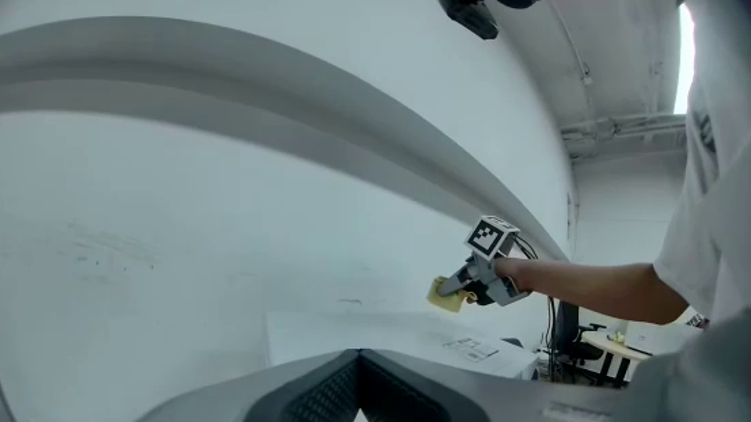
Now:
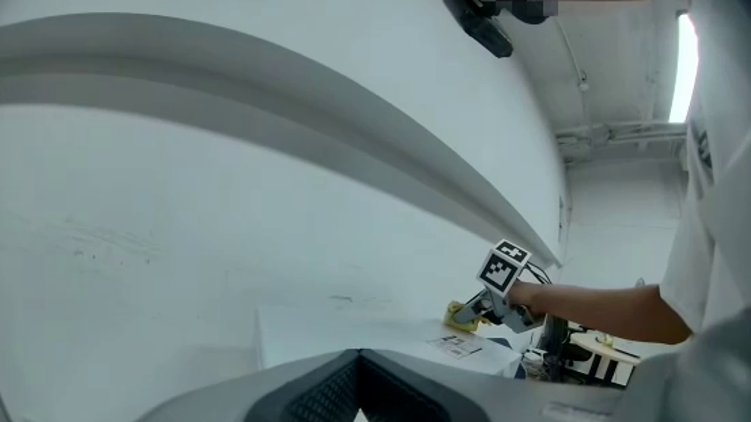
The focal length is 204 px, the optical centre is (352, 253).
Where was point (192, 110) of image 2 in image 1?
[194, 112]
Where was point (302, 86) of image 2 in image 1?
[305, 84]
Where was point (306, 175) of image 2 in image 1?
[312, 175]
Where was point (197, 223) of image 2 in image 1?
[202, 226]
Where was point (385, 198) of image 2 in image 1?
[392, 198]
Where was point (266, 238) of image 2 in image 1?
[273, 240]
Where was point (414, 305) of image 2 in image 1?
[425, 307]
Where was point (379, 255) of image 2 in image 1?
[388, 256]
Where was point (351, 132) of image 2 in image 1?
[356, 131]
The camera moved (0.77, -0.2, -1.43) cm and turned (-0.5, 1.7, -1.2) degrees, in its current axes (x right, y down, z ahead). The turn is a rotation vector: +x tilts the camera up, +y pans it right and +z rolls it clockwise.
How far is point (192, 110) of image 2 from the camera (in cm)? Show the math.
Match in image 1: (194, 112)
Lens distortion: too large to triangulate
Depth by eye ≈ 35.0 cm
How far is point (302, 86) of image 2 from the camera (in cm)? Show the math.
Match in image 1: (305, 84)
Lens distortion: too large to triangulate
Depth by eye ≈ 40.4 cm
